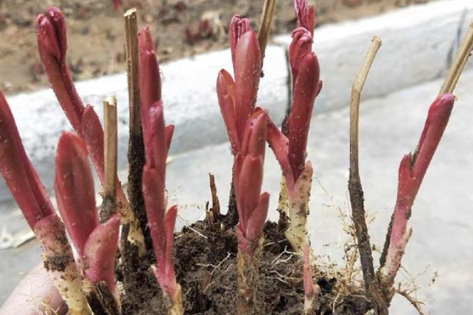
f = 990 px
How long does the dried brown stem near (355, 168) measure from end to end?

Approx. 96 millimetres.

